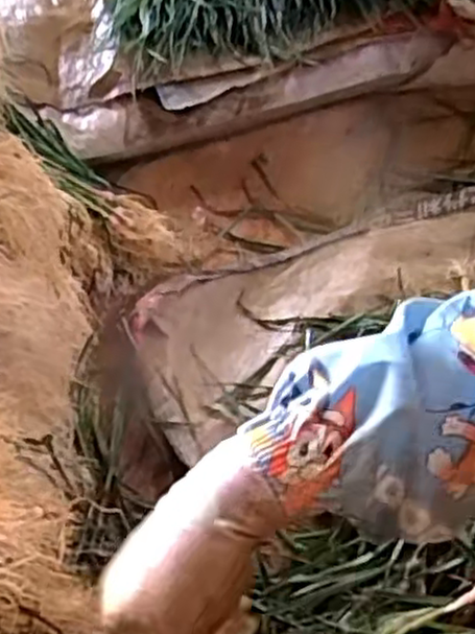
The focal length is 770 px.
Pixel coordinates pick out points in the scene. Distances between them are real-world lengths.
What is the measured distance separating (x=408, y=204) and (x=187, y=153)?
33.7 centimetres

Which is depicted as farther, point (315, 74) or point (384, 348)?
point (315, 74)

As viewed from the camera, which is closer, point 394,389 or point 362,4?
point 394,389

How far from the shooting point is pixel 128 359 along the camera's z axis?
0.926 meters

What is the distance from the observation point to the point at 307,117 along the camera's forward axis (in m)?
1.226

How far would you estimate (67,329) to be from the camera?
2.736ft

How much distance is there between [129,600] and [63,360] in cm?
48.5

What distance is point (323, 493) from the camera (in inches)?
14.66

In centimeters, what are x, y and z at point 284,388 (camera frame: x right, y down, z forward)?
(2.3, 3.6, 39.0)

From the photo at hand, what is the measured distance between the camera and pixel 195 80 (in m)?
1.153

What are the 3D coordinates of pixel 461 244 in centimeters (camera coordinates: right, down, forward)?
(29.9, -9.7, 105.1)

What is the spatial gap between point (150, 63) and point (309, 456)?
92.2 centimetres

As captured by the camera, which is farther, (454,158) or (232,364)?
(454,158)

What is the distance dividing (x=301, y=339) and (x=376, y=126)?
18.17 inches

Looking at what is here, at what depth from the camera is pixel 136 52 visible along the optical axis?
3.778 feet

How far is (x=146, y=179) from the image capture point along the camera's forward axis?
1.153 m

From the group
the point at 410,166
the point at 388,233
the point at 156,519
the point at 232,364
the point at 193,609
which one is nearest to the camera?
the point at 193,609

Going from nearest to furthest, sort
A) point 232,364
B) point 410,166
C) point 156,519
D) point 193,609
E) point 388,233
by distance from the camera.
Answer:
1. point 193,609
2. point 156,519
3. point 232,364
4. point 388,233
5. point 410,166

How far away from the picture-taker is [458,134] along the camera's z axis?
1.212 meters

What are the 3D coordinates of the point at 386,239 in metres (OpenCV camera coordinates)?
(0.200, -0.104, 1.051)

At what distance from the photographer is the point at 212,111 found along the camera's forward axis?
1.164m

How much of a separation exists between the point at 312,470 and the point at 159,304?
61.9 cm

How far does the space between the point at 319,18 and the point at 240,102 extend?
168 millimetres
